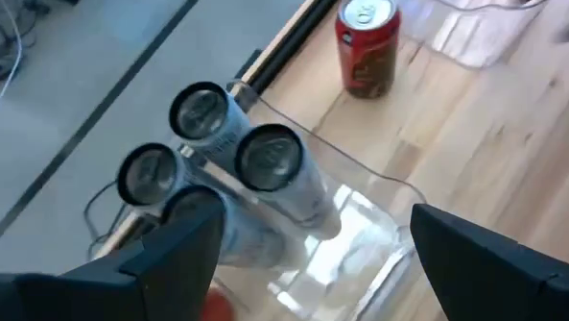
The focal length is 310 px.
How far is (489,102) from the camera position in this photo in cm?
36.1

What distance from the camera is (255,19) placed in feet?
5.332

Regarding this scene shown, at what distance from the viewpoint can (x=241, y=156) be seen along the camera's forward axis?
237 millimetres

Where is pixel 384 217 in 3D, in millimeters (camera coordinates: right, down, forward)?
(112, 64, 347)

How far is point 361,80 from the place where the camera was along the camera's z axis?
0.357m

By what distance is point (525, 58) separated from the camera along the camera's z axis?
368 millimetres

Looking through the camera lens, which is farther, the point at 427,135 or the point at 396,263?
the point at 427,135

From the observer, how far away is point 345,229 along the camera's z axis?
0.352 m

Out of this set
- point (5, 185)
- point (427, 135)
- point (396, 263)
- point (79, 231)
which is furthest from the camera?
point (5, 185)

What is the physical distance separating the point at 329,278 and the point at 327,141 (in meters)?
0.163

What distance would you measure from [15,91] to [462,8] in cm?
243.1

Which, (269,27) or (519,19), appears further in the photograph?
(269,27)

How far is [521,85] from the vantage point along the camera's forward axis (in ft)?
1.176

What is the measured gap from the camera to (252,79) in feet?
1.444

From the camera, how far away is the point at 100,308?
4.9 centimetres

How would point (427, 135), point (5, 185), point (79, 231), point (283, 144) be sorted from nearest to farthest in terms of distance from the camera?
point (283, 144), point (427, 135), point (79, 231), point (5, 185)

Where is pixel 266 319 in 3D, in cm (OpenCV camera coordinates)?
(-2.0, 17.5, 34.0)

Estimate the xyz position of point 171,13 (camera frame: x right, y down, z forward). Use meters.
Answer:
(-0.654, -0.845, 1.809)

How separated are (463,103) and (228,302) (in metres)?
0.363

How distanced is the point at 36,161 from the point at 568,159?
214.1 cm

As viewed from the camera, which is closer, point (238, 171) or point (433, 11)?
point (238, 171)

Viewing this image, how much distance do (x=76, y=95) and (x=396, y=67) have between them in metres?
1.937

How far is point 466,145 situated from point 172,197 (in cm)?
31.9
